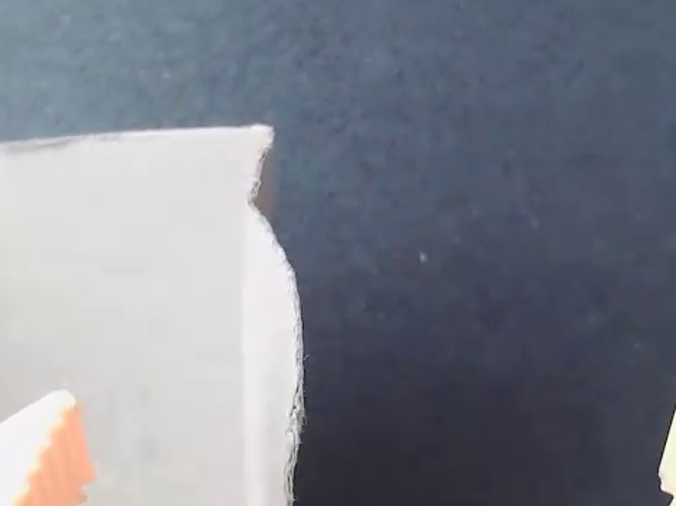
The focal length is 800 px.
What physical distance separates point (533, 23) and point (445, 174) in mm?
81

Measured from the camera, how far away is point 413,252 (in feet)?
1.028

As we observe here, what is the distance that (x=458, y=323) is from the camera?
0.301 metres

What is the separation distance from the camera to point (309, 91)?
347 mm

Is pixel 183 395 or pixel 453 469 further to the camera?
pixel 453 469

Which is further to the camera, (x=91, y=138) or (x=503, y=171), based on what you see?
(x=503, y=171)

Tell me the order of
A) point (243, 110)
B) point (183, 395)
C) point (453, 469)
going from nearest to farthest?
point (183, 395) < point (453, 469) < point (243, 110)

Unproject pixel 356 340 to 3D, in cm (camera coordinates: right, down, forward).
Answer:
(0.7, 3.4, 31.0)

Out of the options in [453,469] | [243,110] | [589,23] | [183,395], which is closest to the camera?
[183,395]

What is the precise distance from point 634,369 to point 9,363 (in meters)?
0.217

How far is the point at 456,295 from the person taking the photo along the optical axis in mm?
304

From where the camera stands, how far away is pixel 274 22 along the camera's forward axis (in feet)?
1.193

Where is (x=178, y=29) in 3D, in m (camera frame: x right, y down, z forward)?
(-0.081, -0.113, 0.380)

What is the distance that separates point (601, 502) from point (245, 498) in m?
0.141

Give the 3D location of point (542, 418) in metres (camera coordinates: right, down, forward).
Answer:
(0.075, 0.061, 0.282)

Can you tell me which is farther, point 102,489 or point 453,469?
point 453,469

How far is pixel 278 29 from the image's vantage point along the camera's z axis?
14.24 inches

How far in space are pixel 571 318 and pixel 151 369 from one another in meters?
0.160

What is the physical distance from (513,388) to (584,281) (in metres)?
0.049

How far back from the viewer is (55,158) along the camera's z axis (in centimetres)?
21.1

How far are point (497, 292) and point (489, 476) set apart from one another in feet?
0.229

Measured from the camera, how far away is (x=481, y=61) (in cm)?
32.8

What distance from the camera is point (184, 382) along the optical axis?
202mm
